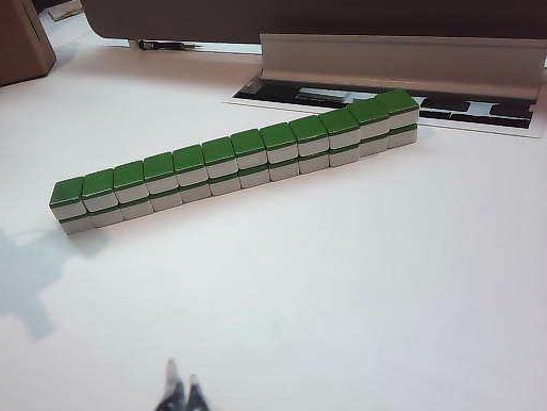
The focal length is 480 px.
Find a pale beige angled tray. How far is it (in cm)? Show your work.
Pixel: (399, 53)
Edge pixels: (262, 60), (543, 72)
Apparent size = √((543 - 262)² + (72 - 60)²) = 281 px
Physical size ≈ 36.0 cm
Distance = focal length · physical size / apparent size = 480 · 36.0 / 281 = 61.5 cm
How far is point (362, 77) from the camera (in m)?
0.659
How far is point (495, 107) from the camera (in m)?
0.545
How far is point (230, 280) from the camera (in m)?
0.424
